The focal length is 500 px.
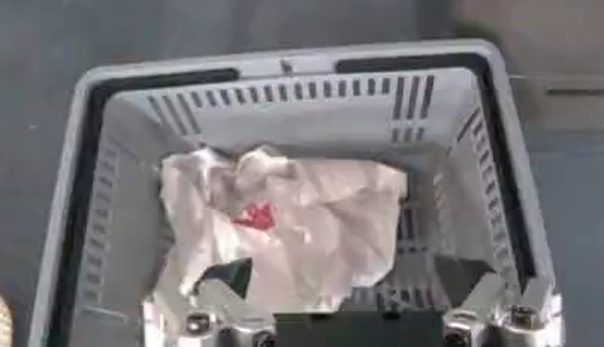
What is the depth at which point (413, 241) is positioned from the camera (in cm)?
43.1

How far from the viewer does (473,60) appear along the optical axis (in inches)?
13.90

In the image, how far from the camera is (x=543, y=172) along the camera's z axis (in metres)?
0.444

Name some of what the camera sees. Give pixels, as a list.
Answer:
- crumpled white cloth (283, 226)
- grey plastic basket (87, 234)

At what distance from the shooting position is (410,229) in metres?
0.435

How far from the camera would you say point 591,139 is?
1.484ft
